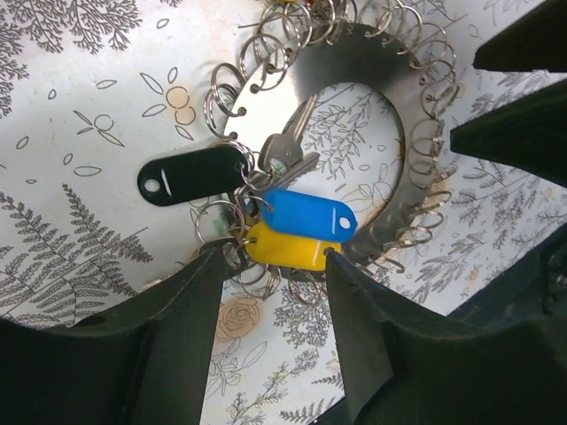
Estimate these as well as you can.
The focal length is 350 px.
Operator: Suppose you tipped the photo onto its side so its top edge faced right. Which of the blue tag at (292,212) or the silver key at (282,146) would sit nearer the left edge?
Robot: The blue tag
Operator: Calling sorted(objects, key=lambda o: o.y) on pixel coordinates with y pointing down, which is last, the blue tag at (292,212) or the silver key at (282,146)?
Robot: The blue tag
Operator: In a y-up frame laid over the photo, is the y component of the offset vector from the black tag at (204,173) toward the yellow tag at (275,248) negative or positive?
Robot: Negative
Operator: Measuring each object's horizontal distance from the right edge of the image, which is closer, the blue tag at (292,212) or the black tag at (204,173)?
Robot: The blue tag
